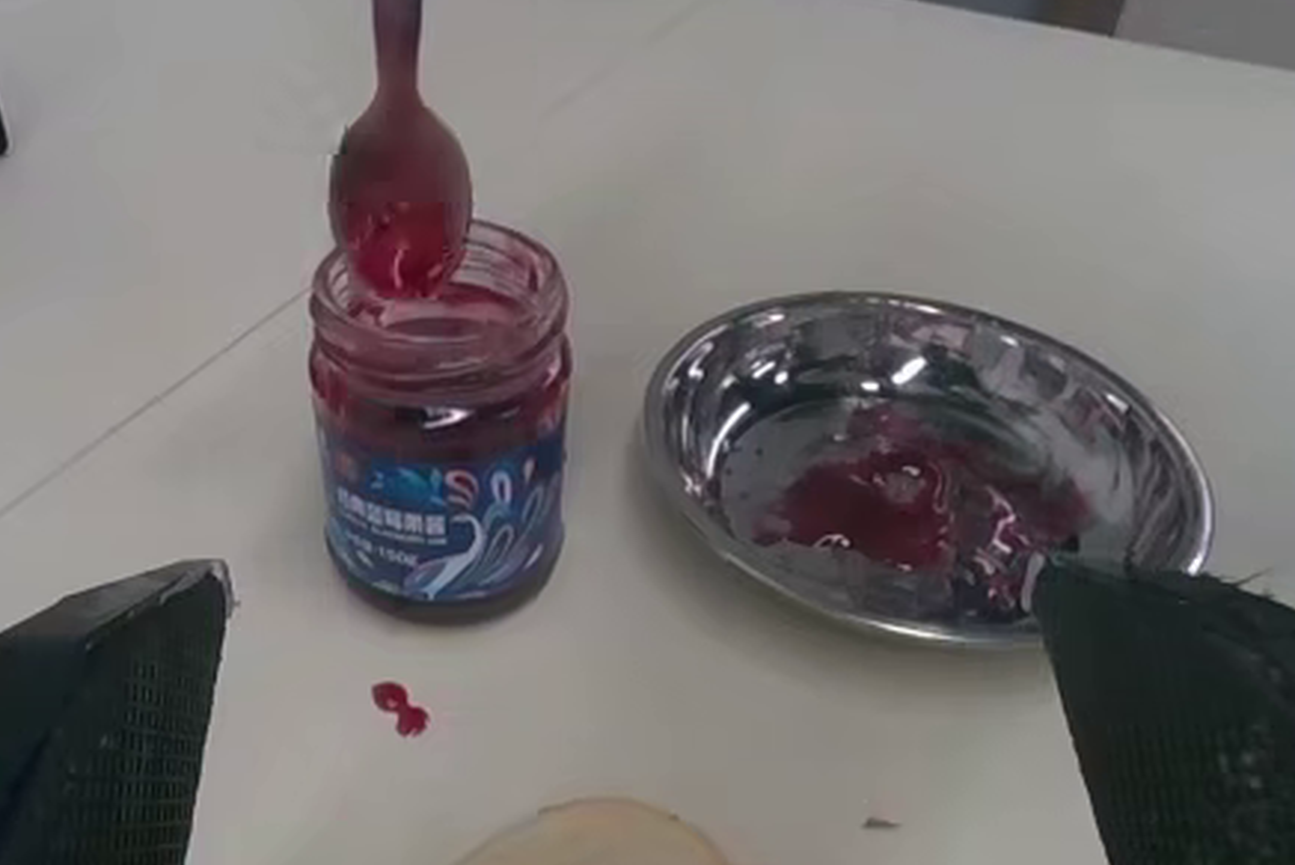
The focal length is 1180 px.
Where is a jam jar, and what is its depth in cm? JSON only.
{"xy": [441, 390], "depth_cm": 23.0}
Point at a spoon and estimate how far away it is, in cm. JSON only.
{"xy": [402, 176], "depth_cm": 22.9}
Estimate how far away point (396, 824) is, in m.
0.236
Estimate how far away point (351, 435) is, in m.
0.240
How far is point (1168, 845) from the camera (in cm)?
8.1
